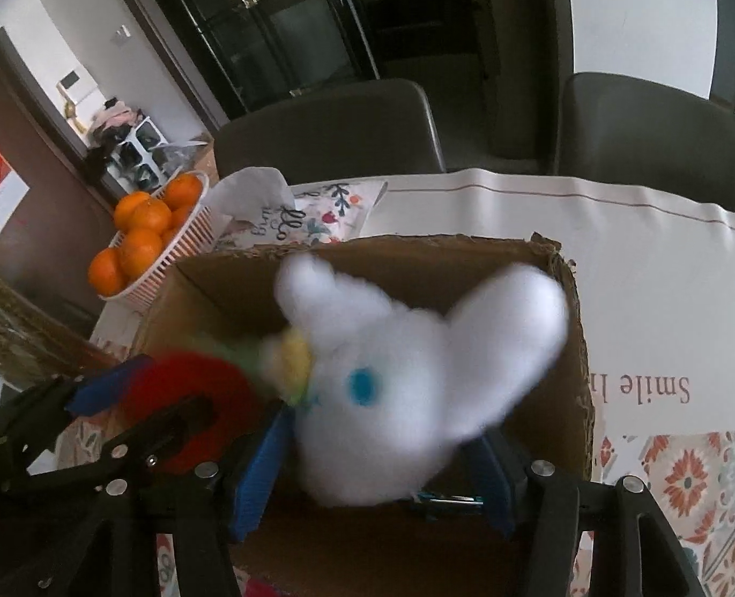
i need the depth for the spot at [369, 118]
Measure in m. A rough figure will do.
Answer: Around 0.38 metres.
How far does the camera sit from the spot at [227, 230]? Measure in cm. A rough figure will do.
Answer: Approximately 37 centimetres.
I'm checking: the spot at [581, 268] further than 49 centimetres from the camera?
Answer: No.
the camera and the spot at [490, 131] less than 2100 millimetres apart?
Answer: Yes.
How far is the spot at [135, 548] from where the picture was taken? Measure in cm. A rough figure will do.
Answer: Looks like 4 centimetres.
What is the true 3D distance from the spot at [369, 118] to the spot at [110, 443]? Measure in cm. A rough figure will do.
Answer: 42 centimetres or so.
